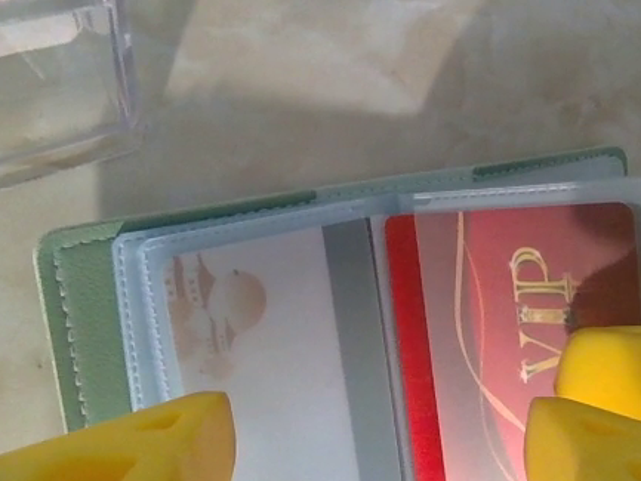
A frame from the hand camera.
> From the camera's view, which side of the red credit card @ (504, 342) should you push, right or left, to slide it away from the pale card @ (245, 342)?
left
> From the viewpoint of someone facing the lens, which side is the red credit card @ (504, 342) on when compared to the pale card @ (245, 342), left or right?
left
